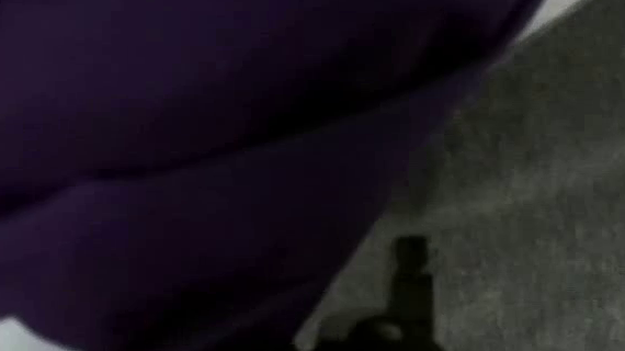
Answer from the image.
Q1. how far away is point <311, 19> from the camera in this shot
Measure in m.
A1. 0.084 metres

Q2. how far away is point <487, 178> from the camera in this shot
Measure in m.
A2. 0.180 metres

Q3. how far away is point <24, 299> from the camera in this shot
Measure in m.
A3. 0.100 metres

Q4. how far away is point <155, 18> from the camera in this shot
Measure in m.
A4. 0.082 metres

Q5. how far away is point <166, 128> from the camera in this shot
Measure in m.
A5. 0.088 metres

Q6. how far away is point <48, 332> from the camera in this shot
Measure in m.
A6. 0.104 metres

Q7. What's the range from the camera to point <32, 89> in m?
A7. 0.087 metres

